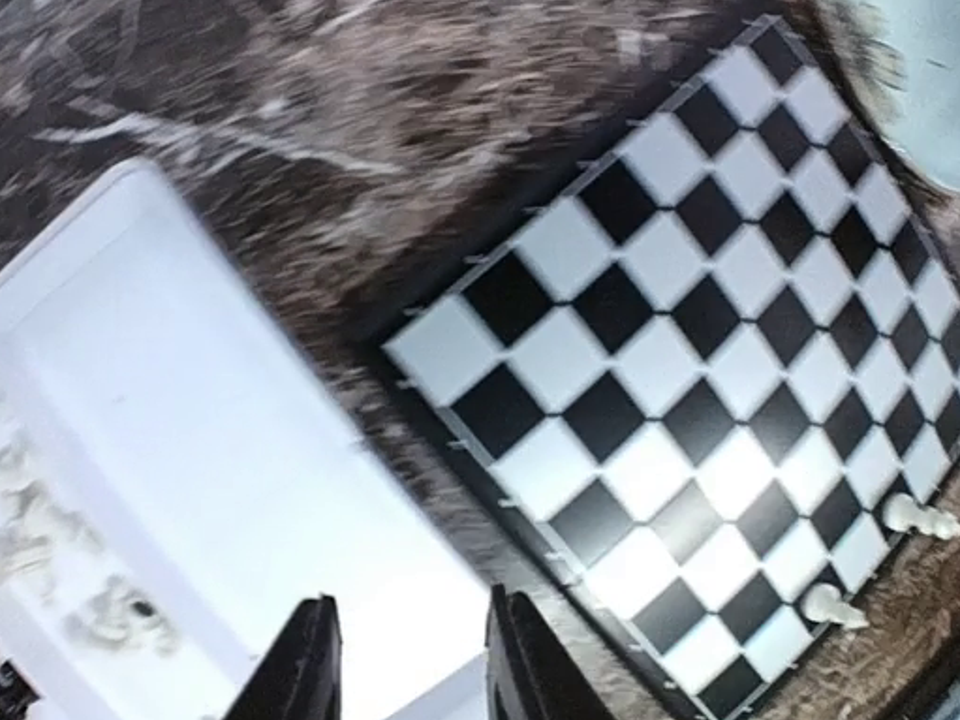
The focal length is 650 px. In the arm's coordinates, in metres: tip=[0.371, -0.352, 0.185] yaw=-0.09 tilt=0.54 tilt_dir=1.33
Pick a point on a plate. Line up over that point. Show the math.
Plate: pixel (906, 10)
Going straight down, the gripper lands at: (379, 475)
Error right in the picture ≈ 0.330 m
Error up in the picture ≈ 0.240 m
Picture right, in the arm's axes = (cos(yaw), sin(yaw)) = (cos(-0.09), sin(-0.09)) = (0.996, -0.090)
Picture up, in the arm's axes = (-sin(yaw), cos(yaw)) = (0.090, 0.996)
Move = error right × picture right + error up × picture up = 0.330 × (0.996, -0.090) + 0.240 × (0.090, 0.996) = (0.350, 0.209) m
Goal = tip + move = (0.371, -0.352) + (0.350, 0.209) = (0.721, -0.143) m
Length of the move = √(0.350² + 0.209²) = 0.408 m
Lined up before moving (within 0.02 m)? 0.408 ≥ 0.02, so no
